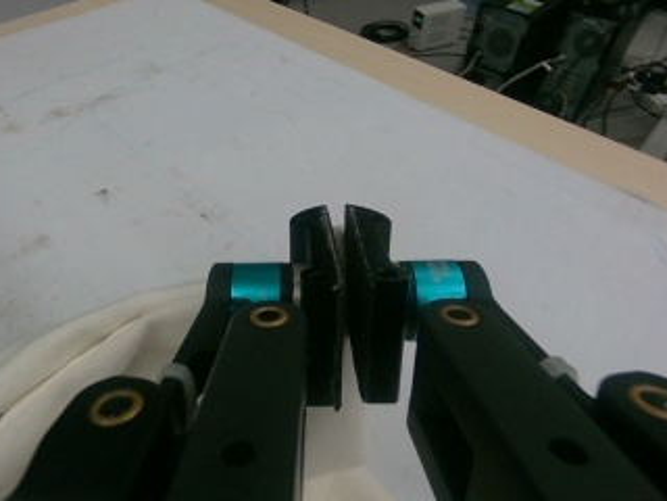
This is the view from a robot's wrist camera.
Question: Looking at this photo, what's the depth of the surface at x=574, y=142?
A) 0.714 m
B) 1.404 m
C) 0.363 m
Answer: C)

Question: Give me the depth of the surface at x=359, y=40.
A) 0.332 m
B) 0.471 m
Answer: B)

Question: Compute the norm of the vector from the surface at x=342, y=451 to the surface at x=628, y=280.
A) 0.189 m
B) 0.316 m
C) 0.527 m
Answer: A)

